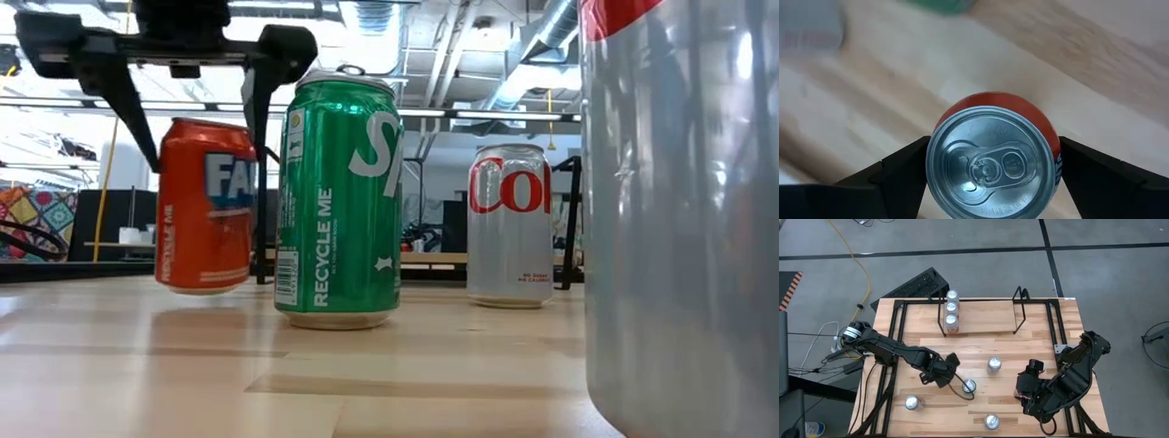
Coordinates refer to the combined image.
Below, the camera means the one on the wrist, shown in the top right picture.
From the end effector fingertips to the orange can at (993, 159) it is 26 millimeters.
